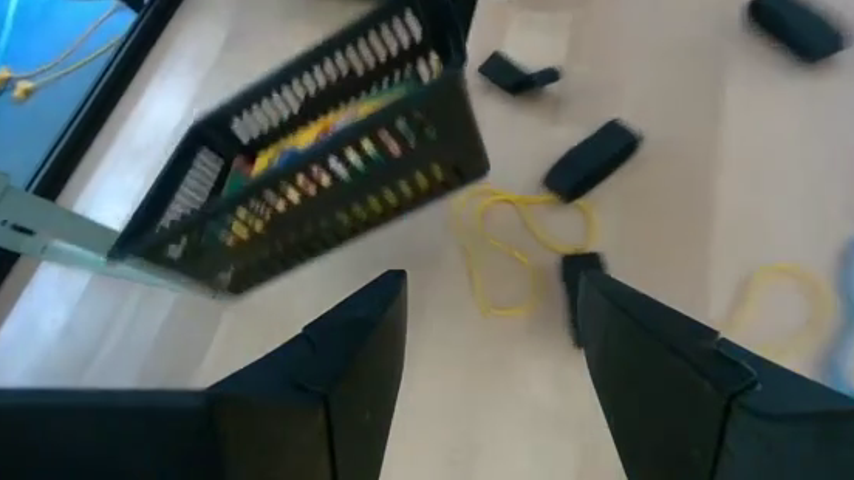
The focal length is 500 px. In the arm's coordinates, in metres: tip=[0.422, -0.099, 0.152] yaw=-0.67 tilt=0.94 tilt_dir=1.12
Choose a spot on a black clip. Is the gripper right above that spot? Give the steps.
Black clip: pixel (593, 157)
Going straight down, the gripper lands at: (563, 413)
Offset right in the picture ≈ 0.035 m
Offset up in the picture ≈ 0.130 m
Picture right, in the arm's axes = (cos(yaw), sin(yaw)) = (cos(-0.67), sin(-0.67)) = (0.784, -0.621)
Picture up, in the arm's axes = (-sin(yaw), cos(yaw)) = (0.621, 0.784)
Move = offset right × picture right + offset up × picture up = 0.035 × (0.784, -0.621) + 0.130 × (0.621, 0.784) = (0.108, 0.080) m
Target = tip + move = (0.422, -0.099) + (0.108, 0.080) = (0.530, -0.019) m
Length of the move = √(0.108² + 0.080²) = 0.134 m
Lined up (within 0.02 m)? 0.134 ≥ 0.02, so no
